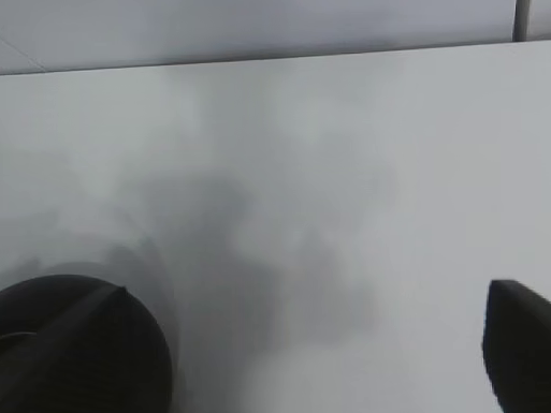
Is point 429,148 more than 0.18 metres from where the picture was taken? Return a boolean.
true
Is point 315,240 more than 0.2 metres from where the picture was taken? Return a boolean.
true
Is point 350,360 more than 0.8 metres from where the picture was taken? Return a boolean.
false
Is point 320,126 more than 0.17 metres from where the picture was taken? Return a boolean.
true
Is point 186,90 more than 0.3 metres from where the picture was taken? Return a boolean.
true
